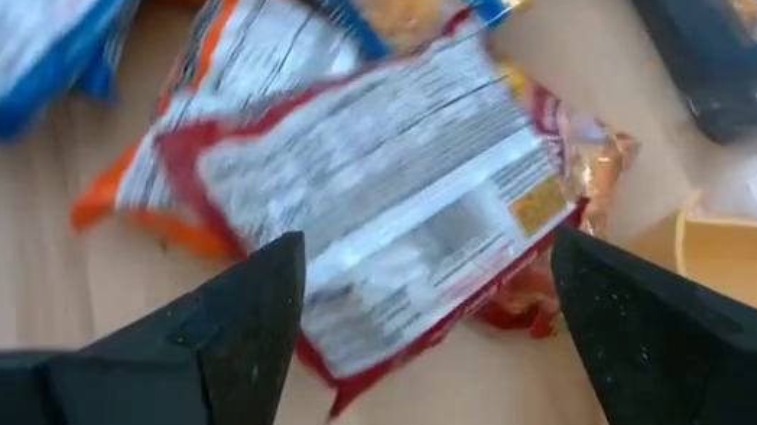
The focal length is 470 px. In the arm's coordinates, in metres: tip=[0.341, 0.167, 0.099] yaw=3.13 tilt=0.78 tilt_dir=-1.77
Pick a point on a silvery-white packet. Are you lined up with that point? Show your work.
Silvery-white packet: at (386, 197)
Where the gripper would land, going straight down: (394, 286)
Gap right in the image ≈ -0.004 m
Gap up in the image ≈ 0.028 m
Image right, in the arm's axes = (cos(yaw), sin(yaw)) = (cos(3.13), sin(3.13)) = (-1.000, 0.012)
Image up, in the arm's axes = (-sin(yaw), cos(yaw)) = (-0.012, -1.000)
Move = gap right × image right + gap up × image up = -0.004 × (-1.000, 0.012) + 0.028 × (-0.012, -1.000) = (0.004, -0.028) m
Goal = tip + move = (0.341, 0.167) + (0.004, -0.028) = (0.345, 0.139) m
Length of the move = √(0.004² + (-0.028)²) = 0.028 m
Lined up (within 0.02 m)? 0.028 ≥ 0.02, so no
